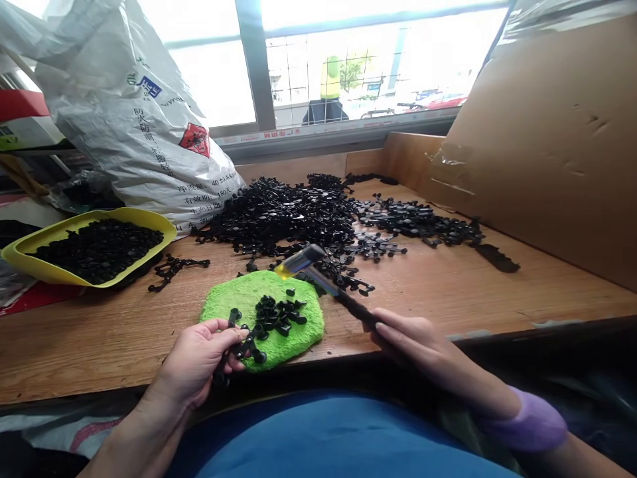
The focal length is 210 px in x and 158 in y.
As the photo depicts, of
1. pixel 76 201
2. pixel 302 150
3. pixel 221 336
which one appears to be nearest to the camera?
pixel 221 336

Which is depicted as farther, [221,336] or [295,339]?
[295,339]

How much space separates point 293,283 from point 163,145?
0.49m

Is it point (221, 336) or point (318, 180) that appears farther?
point (318, 180)

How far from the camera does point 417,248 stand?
0.51 m

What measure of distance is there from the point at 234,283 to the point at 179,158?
1.317ft

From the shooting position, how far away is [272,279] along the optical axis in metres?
0.36

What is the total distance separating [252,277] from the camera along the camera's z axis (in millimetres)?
361

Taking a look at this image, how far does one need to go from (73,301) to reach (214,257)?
0.981 feet

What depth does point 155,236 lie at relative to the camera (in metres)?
0.44

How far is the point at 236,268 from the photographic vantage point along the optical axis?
1.380 feet

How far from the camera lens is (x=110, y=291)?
1.138 ft

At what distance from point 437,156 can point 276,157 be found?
59.2 cm

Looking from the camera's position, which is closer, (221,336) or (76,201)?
(221,336)

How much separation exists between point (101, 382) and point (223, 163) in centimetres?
62.6

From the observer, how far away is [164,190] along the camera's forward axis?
428 millimetres

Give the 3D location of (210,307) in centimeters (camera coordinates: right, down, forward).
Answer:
(-17.2, 14.5, 29.9)

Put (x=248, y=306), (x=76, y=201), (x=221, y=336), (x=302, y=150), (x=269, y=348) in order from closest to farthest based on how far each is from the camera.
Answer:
(x=221, y=336)
(x=269, y=348)
(x=248, y=306)
(x=76, y=201)
(x=302, y=150)

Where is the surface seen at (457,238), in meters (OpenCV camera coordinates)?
(0.268, 0.001, 0.499)

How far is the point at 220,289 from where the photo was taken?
1.088 ft

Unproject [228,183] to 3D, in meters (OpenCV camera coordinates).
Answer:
(-0.257, -0.209, 0.546)

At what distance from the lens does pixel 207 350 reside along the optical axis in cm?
19.0

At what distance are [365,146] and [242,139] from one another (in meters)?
0.48
